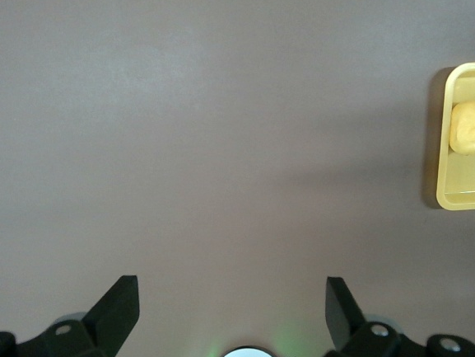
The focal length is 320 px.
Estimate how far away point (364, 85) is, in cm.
55.4
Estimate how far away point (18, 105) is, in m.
0.56
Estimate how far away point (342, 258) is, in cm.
62.4
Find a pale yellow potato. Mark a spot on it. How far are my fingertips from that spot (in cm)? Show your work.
Where the fingertips would meet: at (232, 297), depth ≈ 16.4 cm
Pale yellow potato: at (468, 127), depth ≈ 53.9 cm
Ahead = object depth − fingertip depth = 53.9 − 16.4 = 37.5 cm
Right of the fingertips ≈ 37.9 cm
Down from the fingertips ≈ -14.6 cm
Straight-line distance = √(ahead² + right² + down²) = √(37.5² + 37.9² + (-14.6)²) = 55.3 cm
